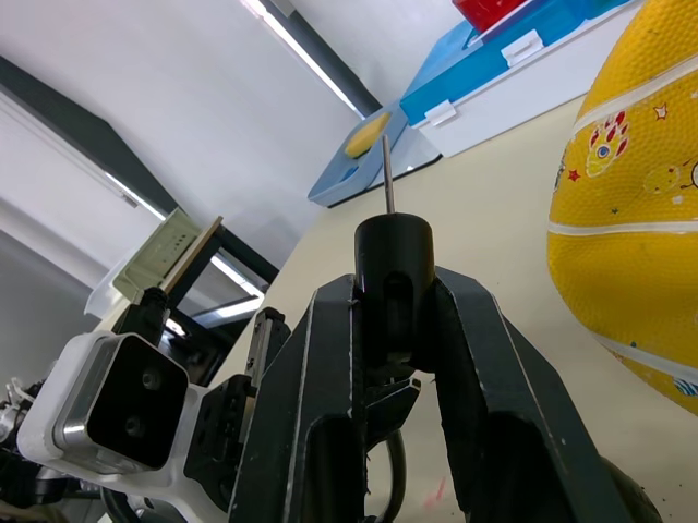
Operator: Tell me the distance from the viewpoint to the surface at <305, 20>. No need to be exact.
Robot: I'd estimate 36 inches.
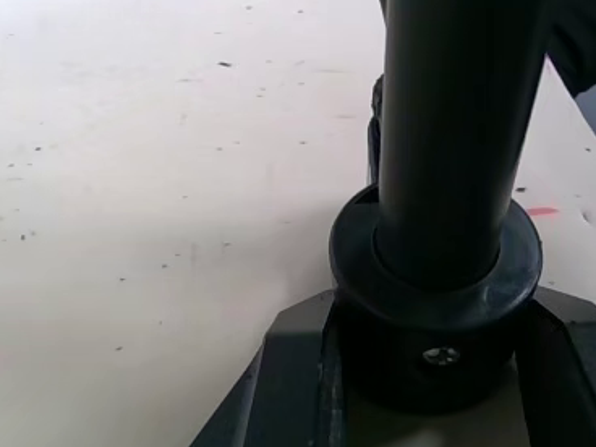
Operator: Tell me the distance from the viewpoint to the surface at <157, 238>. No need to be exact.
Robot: I'd estimate 4 inches.
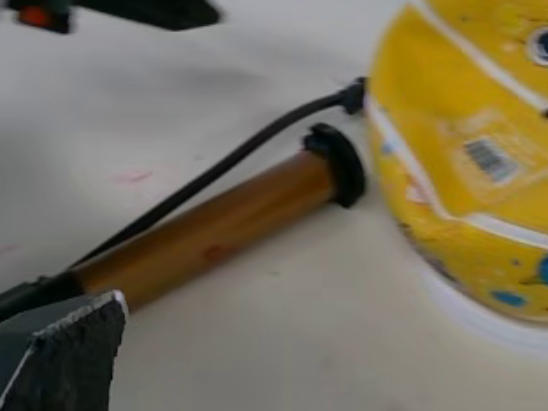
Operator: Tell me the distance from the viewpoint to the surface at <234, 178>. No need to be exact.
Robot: I'd estimate 15 inches.
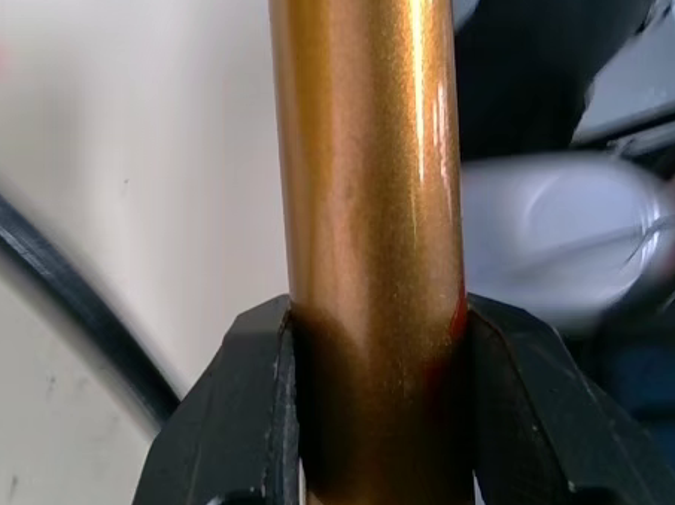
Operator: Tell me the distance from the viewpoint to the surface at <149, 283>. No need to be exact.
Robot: I'd estimate 5 inches.
